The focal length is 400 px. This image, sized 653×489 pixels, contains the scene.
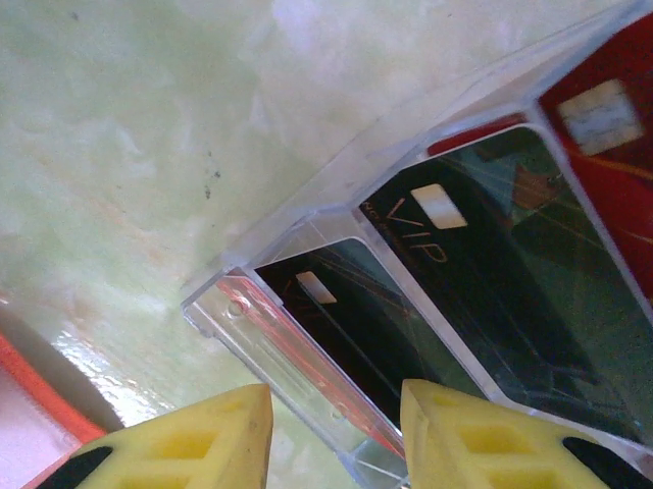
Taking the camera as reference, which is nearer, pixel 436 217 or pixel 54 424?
pixel 436 217

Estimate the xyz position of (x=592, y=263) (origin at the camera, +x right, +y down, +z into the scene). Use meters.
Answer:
(0.046, 0.003, 0.068)

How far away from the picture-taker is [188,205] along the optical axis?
0.139 meters

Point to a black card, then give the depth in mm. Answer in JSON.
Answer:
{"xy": [337, 306], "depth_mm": 103}

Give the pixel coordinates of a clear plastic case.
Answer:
(255, 316)

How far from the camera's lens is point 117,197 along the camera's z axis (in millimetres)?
133

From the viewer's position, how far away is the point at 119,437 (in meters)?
0.067

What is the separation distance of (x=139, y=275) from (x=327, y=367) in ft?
0.251

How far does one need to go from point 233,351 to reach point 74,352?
5.4 centimetres

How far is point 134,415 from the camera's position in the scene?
0.146 metres

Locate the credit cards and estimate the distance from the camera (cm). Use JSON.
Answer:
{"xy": [490, 265], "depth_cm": 8.3}

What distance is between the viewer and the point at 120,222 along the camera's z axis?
13.5cm

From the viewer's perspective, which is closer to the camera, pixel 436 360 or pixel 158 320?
pixel 436 360

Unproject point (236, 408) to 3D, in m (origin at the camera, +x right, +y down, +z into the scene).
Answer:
(-0.018, 0.032, 0.077)

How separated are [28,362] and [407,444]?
13.0 cm

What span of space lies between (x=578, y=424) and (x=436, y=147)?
8.5 centimetres

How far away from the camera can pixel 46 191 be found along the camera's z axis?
0.421 feet

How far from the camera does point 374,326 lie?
9.8 cm

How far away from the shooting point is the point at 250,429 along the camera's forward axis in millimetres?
73
